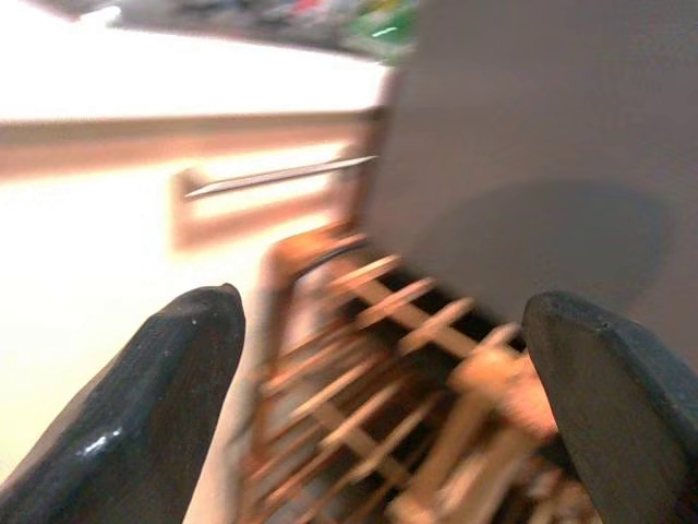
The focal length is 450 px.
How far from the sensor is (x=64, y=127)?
0.222 m

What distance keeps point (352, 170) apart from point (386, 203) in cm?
4.5

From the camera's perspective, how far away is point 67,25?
0.763 ft

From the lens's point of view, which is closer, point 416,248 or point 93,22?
point 93,22

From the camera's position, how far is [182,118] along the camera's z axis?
26.7 cm

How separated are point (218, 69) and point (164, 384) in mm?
248

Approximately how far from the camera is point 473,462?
344 millimetres

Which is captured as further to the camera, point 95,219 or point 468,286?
point 468,286

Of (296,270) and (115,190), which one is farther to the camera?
(296,270)

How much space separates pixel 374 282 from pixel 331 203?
0.284ft

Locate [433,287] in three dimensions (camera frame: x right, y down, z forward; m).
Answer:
(0.074, 0.022, 0.405)

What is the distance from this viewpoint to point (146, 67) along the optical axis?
0.773ft

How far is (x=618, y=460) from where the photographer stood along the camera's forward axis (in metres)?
0.068

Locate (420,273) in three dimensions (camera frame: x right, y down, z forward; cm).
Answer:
(6.4, 1.0, 41.2)

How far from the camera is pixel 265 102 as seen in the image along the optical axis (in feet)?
0.984

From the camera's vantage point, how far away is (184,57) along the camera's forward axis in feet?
0.843

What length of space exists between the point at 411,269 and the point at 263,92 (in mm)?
207

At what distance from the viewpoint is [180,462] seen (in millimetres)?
69

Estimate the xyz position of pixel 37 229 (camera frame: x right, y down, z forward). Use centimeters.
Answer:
(-17.3, -1.8, 24.3)

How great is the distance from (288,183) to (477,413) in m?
0.232

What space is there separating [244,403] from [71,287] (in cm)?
28.5
